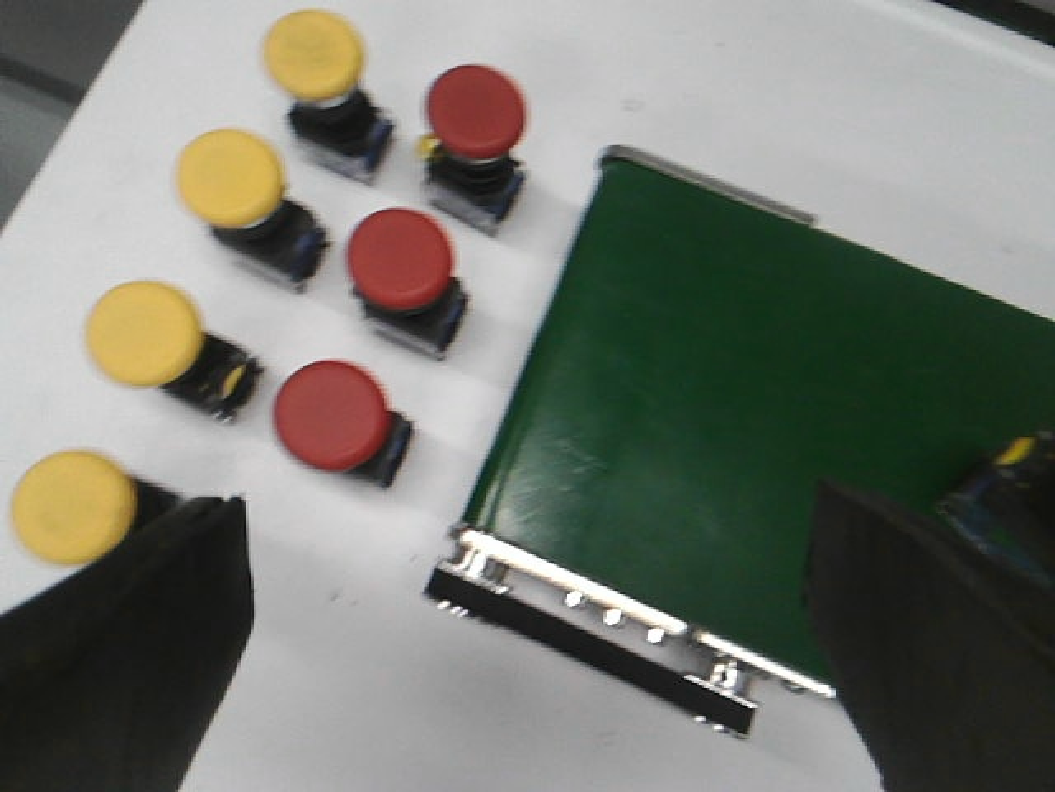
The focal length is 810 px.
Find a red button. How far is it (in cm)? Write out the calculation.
Location: (332, 413)
Edges: (307, 367), (356, 466)
Size in the image = √((356 − 307)² + (466 − 367)²) = 110 px
Actual size ≈ 3.7 cm
Depth = focal length × actual size / size in the image = 810 × 3.7 / 110 = 27.2 cm
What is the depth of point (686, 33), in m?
0.397
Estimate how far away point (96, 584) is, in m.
0.086
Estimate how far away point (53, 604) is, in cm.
8.2
